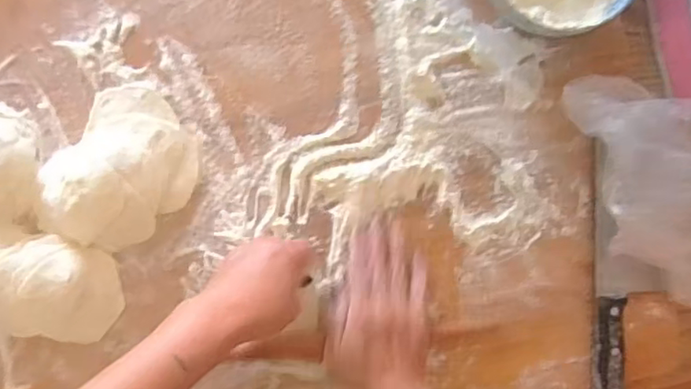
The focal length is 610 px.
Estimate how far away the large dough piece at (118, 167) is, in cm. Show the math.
Edge pixels: (155, 89), (46, 232)
True span ≈ 16.3 cm
Span in the image = √((155 - 46)² + (232 - 89)²) = 180 px
Depth = focal length · true span / span in the image = 610 · 16.3 / 180 = 55.2 cm
